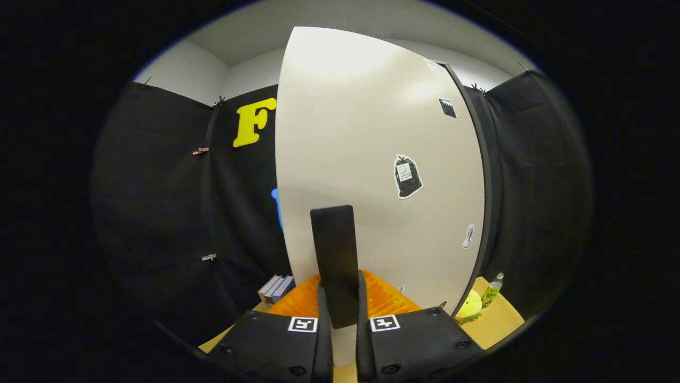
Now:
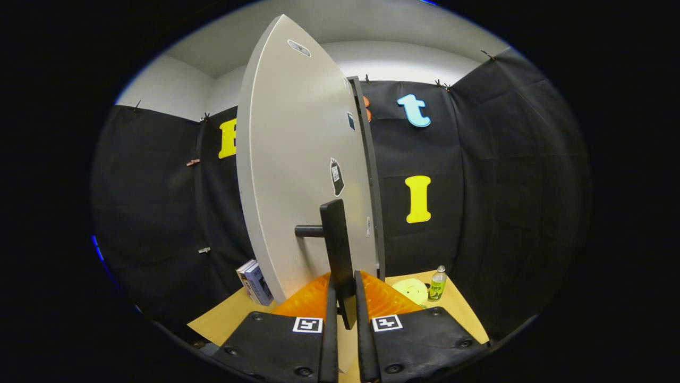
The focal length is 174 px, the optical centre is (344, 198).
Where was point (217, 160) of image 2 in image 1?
[231, 150]
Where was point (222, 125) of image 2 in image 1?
[239, 110]
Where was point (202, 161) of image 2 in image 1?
[211, 150]
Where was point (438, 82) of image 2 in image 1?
[474, 86]
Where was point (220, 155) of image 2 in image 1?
[235, 143]
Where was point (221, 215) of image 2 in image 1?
[233, 214]
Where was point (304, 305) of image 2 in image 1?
on the gripper
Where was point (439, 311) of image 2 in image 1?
on the gripper
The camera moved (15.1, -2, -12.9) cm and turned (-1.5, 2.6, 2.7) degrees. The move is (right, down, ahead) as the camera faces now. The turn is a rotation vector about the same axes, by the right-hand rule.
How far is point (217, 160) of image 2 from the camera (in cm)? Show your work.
Match in image 1: (231, 150)
Lens distortion: too large to triangulate
Depth by eye ≈ 96.7 cm
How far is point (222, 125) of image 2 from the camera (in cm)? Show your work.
Match in image 1: (239, 110)
Lens distortion: too large to triangulate
Depth by eye ≈ 95.9 cm
